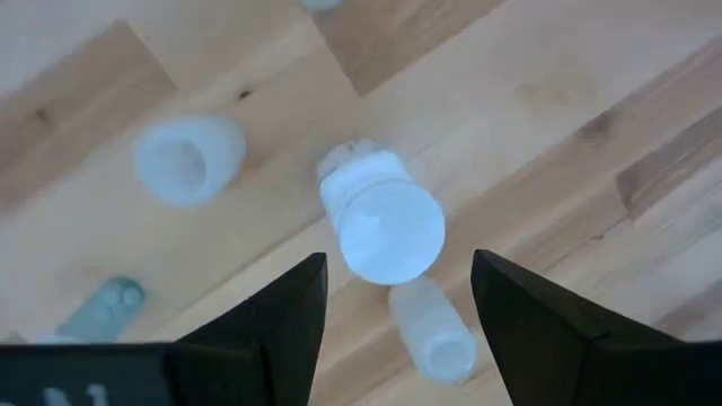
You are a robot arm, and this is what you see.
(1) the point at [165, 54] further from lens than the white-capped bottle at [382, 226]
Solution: yes
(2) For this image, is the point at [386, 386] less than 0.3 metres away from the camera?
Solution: yes
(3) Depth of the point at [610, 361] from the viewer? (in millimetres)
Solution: 53
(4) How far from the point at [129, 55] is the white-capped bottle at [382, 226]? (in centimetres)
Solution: 14.8
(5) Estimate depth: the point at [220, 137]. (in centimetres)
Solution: 15.0
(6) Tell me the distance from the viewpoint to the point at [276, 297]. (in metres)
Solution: 0.076
